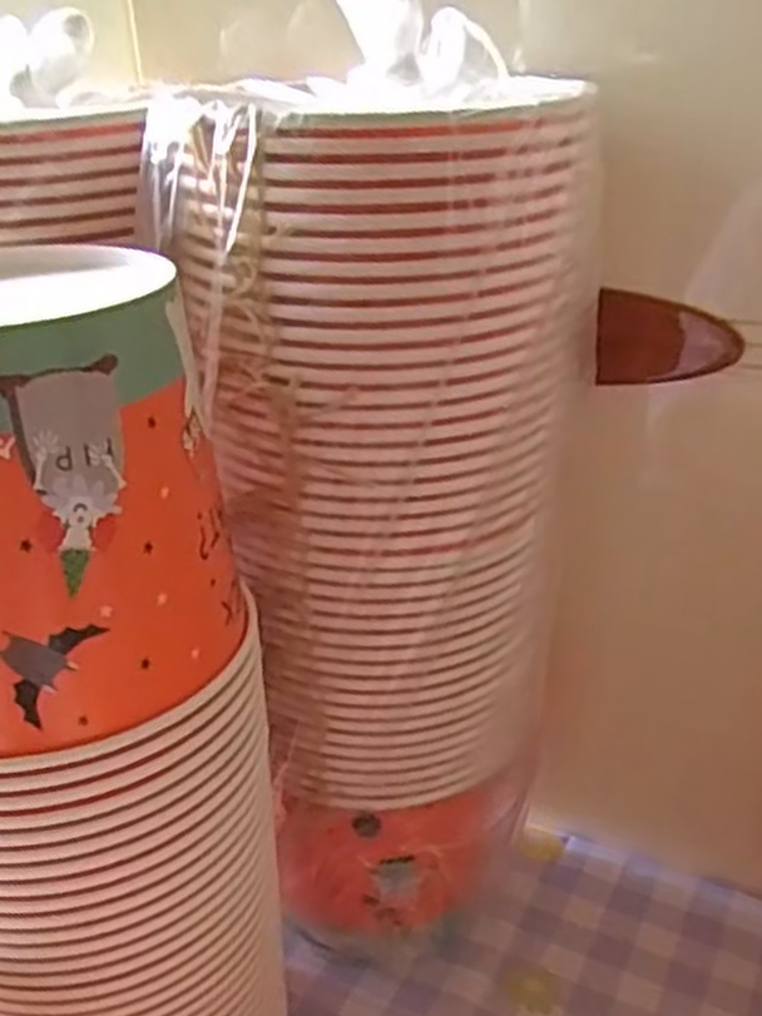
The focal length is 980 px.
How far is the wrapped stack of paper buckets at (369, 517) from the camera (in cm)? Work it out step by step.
Edge pixels: (381, 92), (381, 959)
True size ≈ 41.0 cm
Size in the image = 959 - 92 = 867 px
Depth = focal length · true size / size in the image = 980 · 41.0 / 867 = 46.3 cm
